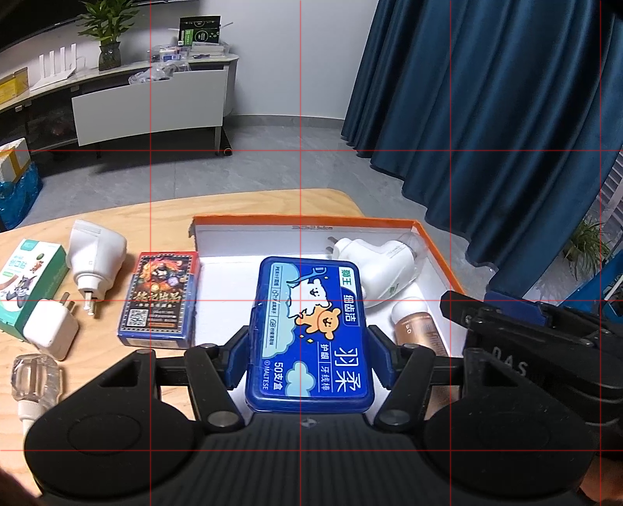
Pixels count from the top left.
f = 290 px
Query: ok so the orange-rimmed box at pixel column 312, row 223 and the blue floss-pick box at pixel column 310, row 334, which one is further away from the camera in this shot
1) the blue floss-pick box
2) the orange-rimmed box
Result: 2
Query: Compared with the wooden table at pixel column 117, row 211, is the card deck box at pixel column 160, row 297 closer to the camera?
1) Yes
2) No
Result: 1
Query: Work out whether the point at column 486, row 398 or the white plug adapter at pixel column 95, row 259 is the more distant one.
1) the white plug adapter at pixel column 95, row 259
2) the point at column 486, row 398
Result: 1
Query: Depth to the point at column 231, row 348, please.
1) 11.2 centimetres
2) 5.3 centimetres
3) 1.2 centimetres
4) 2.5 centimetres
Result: 1
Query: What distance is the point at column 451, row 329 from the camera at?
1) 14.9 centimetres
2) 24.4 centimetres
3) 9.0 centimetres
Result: 2
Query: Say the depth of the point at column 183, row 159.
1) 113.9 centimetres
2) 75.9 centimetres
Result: 1
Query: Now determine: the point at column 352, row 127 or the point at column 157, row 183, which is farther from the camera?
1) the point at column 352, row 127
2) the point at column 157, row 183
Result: 1
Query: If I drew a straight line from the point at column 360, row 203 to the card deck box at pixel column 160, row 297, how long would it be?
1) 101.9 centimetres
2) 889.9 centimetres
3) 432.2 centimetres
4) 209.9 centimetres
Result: 1
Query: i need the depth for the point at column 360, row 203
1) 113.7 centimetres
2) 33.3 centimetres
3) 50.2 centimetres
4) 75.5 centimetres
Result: 1
